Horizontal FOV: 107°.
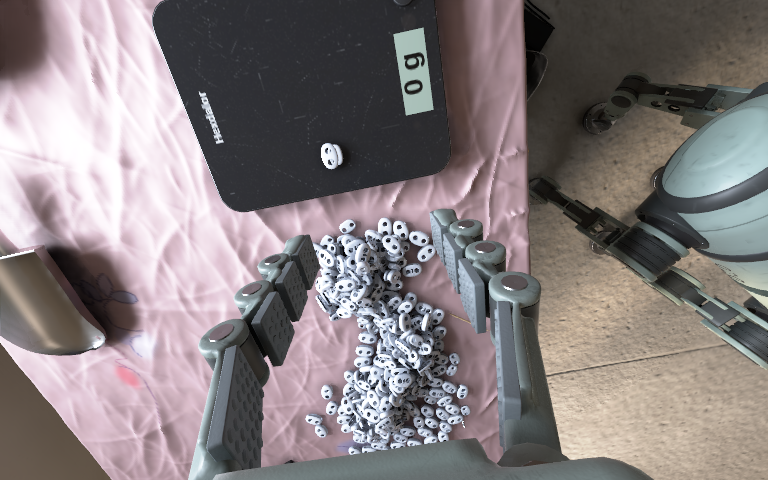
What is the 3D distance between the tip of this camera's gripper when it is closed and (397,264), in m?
0.161

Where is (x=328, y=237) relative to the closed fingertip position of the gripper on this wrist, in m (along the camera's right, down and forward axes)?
(-0.052, -0.010, 0.147)

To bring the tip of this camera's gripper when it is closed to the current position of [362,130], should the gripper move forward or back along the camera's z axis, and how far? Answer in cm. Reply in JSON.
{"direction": "forward", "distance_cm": 10.1}

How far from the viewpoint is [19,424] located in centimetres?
100.6

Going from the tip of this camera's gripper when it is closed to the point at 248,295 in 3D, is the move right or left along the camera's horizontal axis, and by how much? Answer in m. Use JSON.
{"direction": "left", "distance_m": 0.047}

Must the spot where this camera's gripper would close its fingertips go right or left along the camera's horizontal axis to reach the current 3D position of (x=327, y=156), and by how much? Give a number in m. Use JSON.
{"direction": "left", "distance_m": 0.044}

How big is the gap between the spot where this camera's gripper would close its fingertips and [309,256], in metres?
0.034

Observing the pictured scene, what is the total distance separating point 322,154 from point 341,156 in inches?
0.65

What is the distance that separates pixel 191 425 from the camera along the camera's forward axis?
0.397 metres

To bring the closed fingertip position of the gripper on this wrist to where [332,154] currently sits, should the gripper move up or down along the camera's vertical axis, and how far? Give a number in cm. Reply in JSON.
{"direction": "up", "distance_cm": 8.2}

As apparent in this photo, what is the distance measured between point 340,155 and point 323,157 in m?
0.015

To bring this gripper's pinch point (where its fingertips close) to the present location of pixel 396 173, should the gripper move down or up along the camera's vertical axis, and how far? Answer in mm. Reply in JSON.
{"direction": "up", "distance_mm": 68}

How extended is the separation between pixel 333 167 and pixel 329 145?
0.019 m

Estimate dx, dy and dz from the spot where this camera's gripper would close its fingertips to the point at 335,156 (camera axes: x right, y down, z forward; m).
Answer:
(-0.037, -0.081, 0.102)

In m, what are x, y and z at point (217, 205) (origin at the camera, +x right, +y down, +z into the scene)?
(-0.167, -0.035, 0.288)

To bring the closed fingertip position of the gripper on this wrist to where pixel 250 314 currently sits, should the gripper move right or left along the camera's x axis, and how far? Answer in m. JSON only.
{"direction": "left", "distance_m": 0.043}

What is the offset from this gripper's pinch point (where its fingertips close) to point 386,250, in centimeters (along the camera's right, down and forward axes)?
(0.8, 0.4, 14.6)

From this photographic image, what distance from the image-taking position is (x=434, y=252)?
305 millimetres

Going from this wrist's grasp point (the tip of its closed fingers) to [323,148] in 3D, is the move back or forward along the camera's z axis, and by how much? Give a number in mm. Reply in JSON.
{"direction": "forward", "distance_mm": 100}

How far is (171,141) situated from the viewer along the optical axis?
26.7cm
